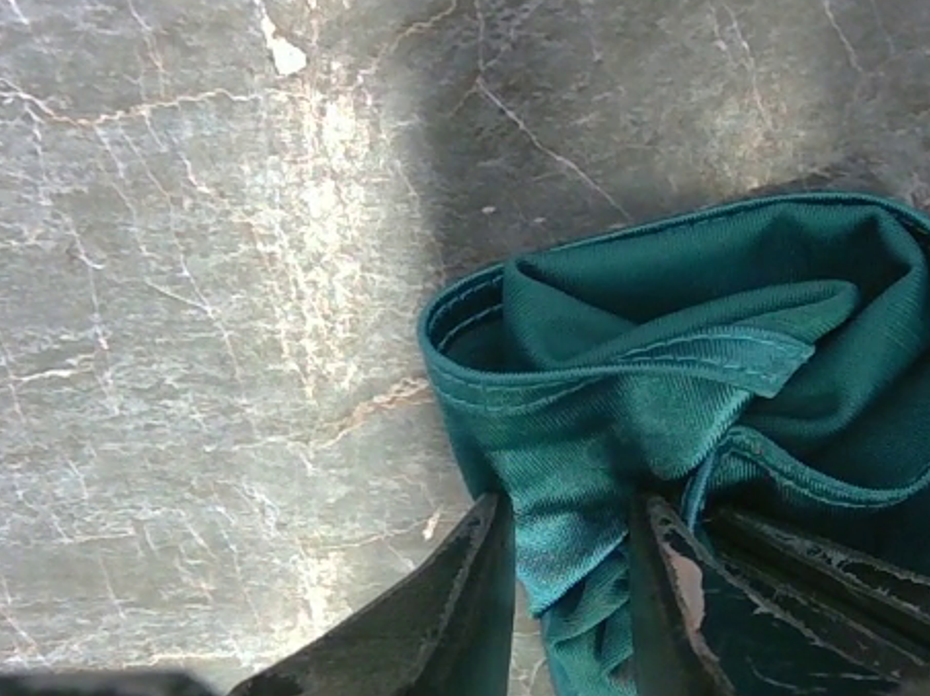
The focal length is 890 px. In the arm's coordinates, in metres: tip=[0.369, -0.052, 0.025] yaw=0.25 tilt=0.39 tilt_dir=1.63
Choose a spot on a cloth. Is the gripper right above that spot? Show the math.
Cloth: pixel (738, 350)
Going straight down, the gripper lands at: (568, 511)
Error right in the image ≈ 0.025 m
Error up in the image ≈ 0.031 m
Image right, in the arm's axes = (cos(yaw), sin(yaw)) = (cos(0.25), sin(0.25)) = (0.969, 0.247)
Image up, in the arm's axes = (-sin(yaw), cos(yaw)) = (-0.247, 0.969)
Move = error right × image right + error up × image up = 0.025 × (0.969, 0.247) + 0.031 × (-0.247, 0.969) = (0.017, 0.036) m
Goal = tip + move = (0.369, -0.052) + (0.017, 0.036) = (0.386, -0.016) m
Distance to move = √(0.017² + 0.036²) = 0.040 m
Lined up (within 0.02 m)? 0.040 ≥ 0.02, so no
